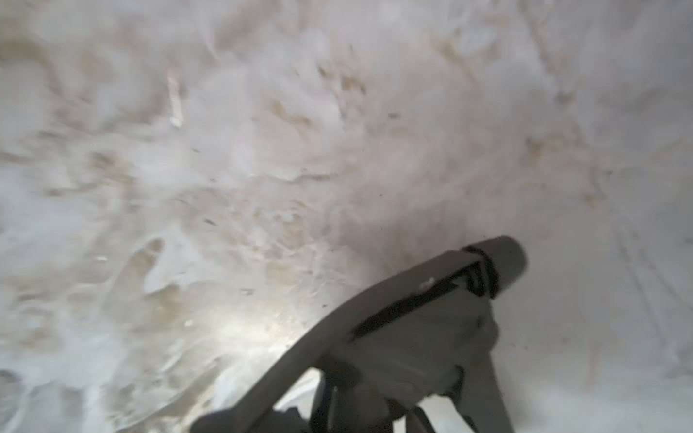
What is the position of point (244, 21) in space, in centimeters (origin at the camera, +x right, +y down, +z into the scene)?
(-3.3, -5.8, 11.0)

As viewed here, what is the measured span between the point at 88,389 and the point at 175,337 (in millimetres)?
49

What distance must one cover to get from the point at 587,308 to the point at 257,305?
0.116 m

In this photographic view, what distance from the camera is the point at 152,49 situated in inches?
4.53

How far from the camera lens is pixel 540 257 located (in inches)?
4.21

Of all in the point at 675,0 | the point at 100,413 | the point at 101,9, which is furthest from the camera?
the point at 100,413

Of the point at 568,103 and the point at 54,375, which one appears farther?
the point at 54,375

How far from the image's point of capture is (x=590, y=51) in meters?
0.098

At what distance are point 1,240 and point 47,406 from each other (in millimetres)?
69

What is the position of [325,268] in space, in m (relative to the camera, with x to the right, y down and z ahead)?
(-0.007, 0.018, 0.117)

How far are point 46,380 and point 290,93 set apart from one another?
0.154 m

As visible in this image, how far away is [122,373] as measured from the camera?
134 millimetres

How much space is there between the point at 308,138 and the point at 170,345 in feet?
0.309

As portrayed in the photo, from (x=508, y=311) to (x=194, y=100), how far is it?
0.128 metres

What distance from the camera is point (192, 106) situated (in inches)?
4.55

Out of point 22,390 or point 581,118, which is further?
point 22,390

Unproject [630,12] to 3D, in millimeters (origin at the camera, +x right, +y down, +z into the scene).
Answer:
(82, -55, 96)

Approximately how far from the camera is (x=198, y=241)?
4.79 inches

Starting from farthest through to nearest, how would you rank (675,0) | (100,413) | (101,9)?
(100,413) → (101,9) → (675,0)

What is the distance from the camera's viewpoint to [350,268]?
116mm

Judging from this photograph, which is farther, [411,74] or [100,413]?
[100,413]

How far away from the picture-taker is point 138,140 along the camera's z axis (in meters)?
0.120

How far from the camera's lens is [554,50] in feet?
0.327
